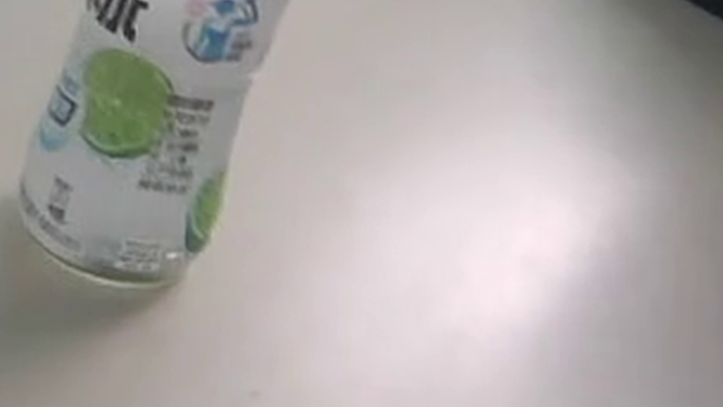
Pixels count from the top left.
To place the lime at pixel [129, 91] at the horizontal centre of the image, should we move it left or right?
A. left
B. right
B
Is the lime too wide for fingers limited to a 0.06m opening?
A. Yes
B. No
B
